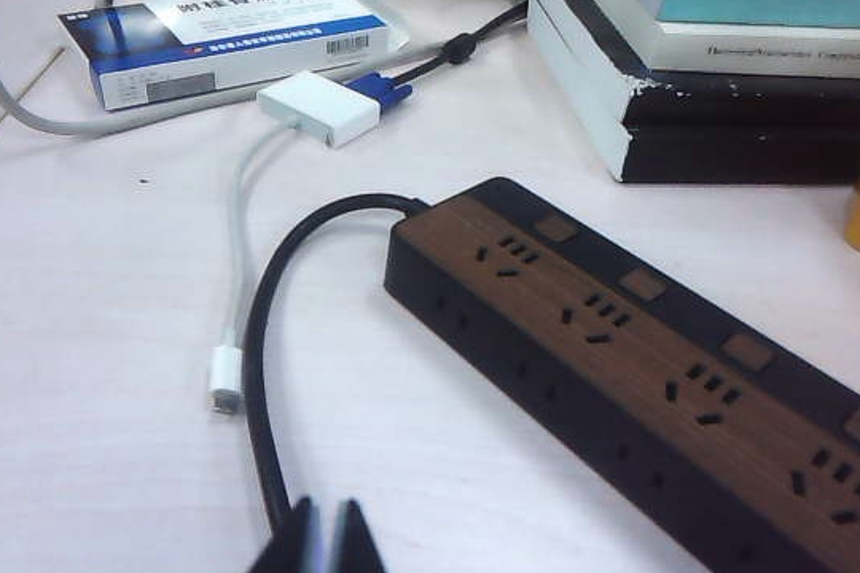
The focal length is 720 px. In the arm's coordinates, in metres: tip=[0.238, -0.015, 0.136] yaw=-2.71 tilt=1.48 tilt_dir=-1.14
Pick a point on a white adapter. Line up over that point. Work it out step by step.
White adapter: pixel (320, 105)
Spot straight below the gripper: below the image
Error right in the image ≈ -0.036 m
Error up in the image ≈ 0.315 m
Image right, in the arm's axes = (cos(yaw), sin(yaw)) = (cos(-2.71), sin(-2.71)) = (-0.908, -0.418)
Image up, in the arm's axes = (-sin(yaw), cos(yaw)) = (0.418, -0.908)
Move = error right × image right + error up × image up = -0.036 × (-0.908, -0.418) + 0.315 × (0.418, -0.908) = (0.164, -0.271) m
Goal = tip + move = (0.238, -0.015) + (0.164, -0.271) = (0.402, -0.286) m
Length of the move = √(0.164² + (-0.271)²) = 0.317 m
Lined up before the move (within 0.02 m)? 0.317 ≥ 0.02, so no
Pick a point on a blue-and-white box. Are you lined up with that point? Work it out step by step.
Blue-and-white box: pixel (234, 37)
Spot straight below the gripper: below the image
Error right in the image ≈ -0.095 m
Error up in the image ≈ 0.380 m
Image right, in the arm's axes = (cos(yaw), sin(yaw)) = (cos(-2.71), sin(-2.71)) = (-0.908, -0.418)
Image up, in the arm's axes = (-sin(yaw), cos(yaw)) = (0.418, -0.908)
Move = error right × image right + error up × image up = -0.095 × (-0.908, -0.418) + 0.380 × (0.418, -0.908) = (0.245, -0.305) m
Goal = tip + move = (0.238, -0.015) + (0.245, -0.305) = (0.483, -0.320) m
Length of the move = √(0.245² + (-0.305)²) = 0.391 m
Lined up (within 0.02 m)? 0.391 ≥ 0.02, so no
